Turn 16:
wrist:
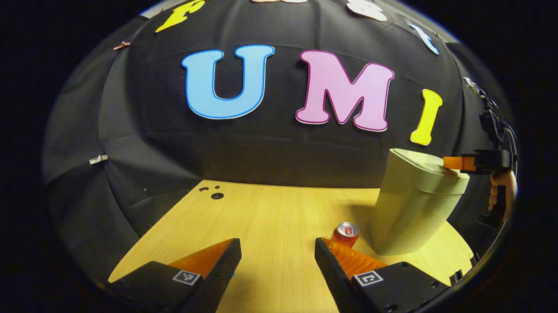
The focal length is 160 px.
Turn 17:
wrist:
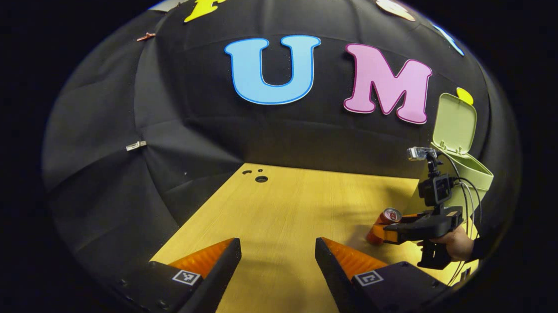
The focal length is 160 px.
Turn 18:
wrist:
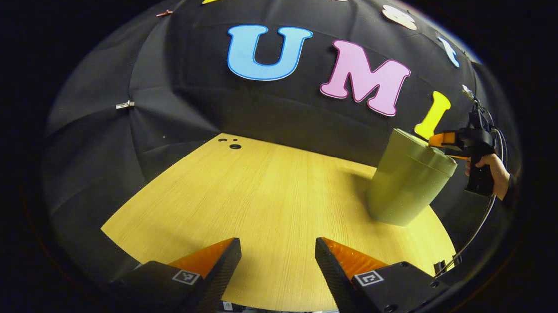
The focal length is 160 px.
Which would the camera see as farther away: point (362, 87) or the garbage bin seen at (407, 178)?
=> point (362, 87)
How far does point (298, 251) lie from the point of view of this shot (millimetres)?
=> approx. 286 mm
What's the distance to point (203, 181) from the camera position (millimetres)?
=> approx. 442 mm
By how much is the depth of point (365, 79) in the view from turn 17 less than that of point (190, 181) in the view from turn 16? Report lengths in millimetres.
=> 233 mm
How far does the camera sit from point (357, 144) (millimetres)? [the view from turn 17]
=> approx. 578 mm
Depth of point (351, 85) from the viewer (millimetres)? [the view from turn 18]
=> approx. 545 mm
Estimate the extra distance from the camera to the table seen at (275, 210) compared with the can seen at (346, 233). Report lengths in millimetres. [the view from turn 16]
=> approx. 233 mm
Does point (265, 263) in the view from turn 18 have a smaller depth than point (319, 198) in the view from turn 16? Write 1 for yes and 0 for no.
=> 1
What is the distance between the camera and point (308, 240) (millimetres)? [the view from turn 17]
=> approx. 365 mm
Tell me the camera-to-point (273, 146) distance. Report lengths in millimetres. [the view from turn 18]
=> approx. 757 mm
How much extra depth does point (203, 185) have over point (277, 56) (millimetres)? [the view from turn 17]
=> approx. 294 mm
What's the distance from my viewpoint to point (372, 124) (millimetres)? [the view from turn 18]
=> approx. 614 mm
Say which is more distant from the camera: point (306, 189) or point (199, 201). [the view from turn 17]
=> point (199, 201)
